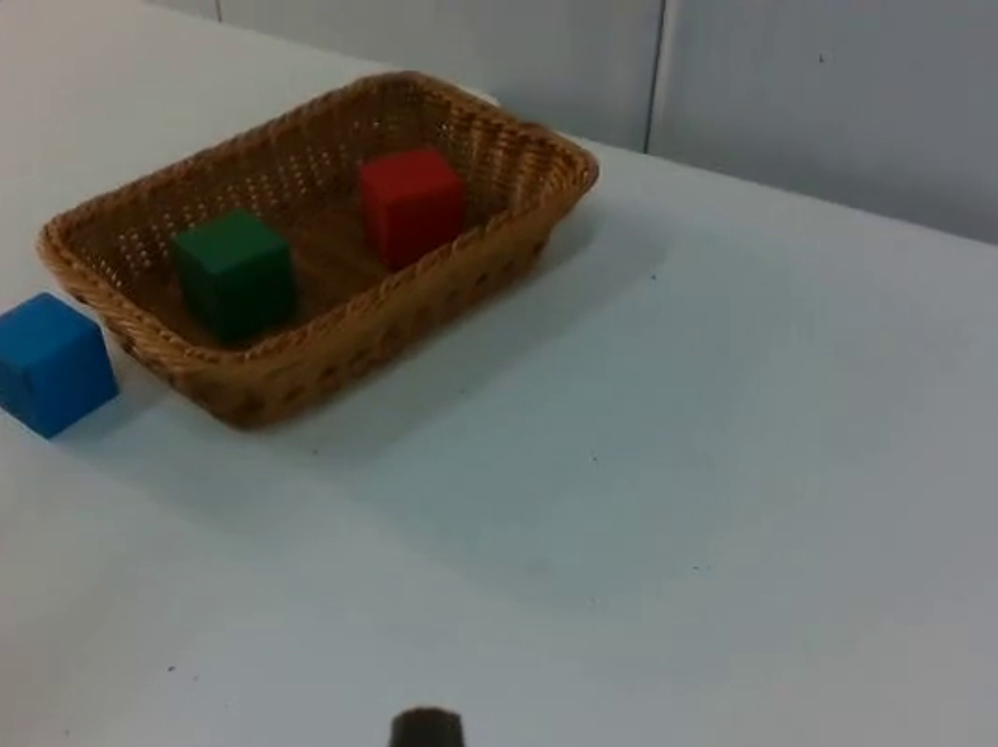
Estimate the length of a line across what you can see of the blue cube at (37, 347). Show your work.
Actual size ≈ 6.8 cm
Endpoints: (15, 307), (77, 419)
Size in the image = √((77 - 15)² + (419 - 307)²) = 128 px
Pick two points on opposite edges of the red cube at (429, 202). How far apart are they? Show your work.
Actual size ≈ 6.1 cm
Endpoints: (365, 219), (464, 194)
Size in the image = √((464 - 365)² + (219 - 194)²) = 102 px
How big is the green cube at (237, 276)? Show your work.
Actual size ≈ 6.7 cm
Endpoints: (214, 219), (260, 331)
Size in the image = √((260 - 214)² + (331 - 219)²) = 121 px
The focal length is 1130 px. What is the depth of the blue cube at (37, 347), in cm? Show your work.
Depth = focal length · actual size / size in the image = 1130 · 6.8 / 128 = 60.0 cm
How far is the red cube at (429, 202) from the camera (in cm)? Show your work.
Depth = focal length · actual size / size in the image = 1130 · 6.1 / 102 = 67.6 cm
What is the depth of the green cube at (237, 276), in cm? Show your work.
Depth = focal length · actual size / size in the image = 1130 · 6.7 / 121 = 62.6 cm
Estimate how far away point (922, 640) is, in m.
0.49
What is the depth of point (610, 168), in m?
0.78
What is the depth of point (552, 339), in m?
0.65
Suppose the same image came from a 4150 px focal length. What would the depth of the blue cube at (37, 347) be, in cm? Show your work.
Depth = focal length · actual size / size in the image = 4150 · 6.8 / 128 = 220.5 cm
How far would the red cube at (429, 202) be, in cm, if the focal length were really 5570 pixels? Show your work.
Depth = focal length · actual size / size in the image = 5570 · 6.1 / 102 = 333.1 cm
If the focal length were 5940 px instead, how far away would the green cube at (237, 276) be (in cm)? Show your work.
Depth = focal length · actual size / size in the image = 5940 · 6.7 / 121 = 328.9 cm
